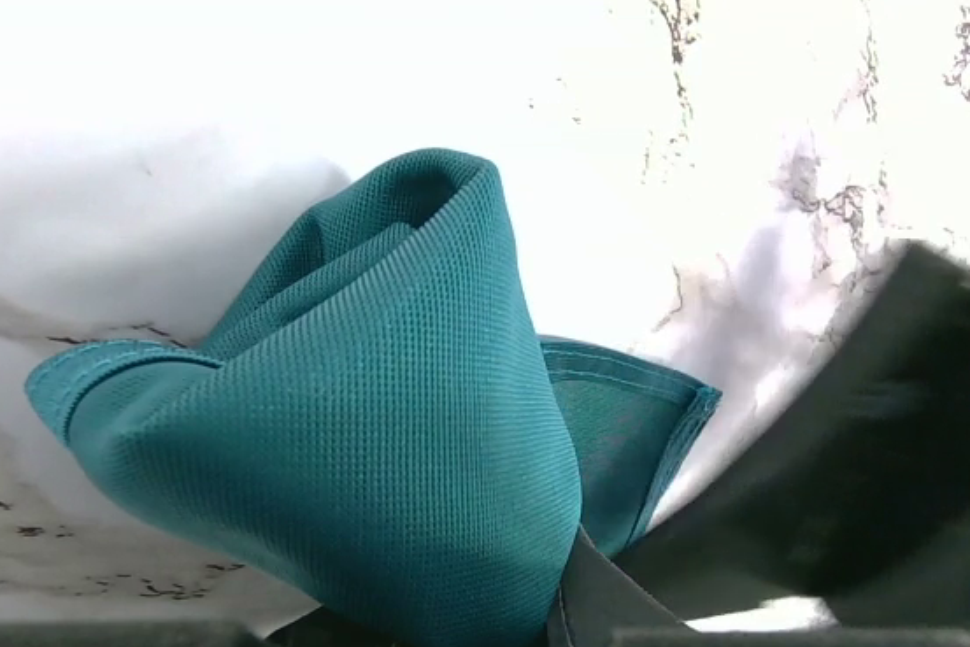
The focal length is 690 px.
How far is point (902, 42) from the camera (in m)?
0.20
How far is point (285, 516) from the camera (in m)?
0.07
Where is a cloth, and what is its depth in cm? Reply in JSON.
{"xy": [376, 433], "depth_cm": 7.0}
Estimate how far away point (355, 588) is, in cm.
7.6
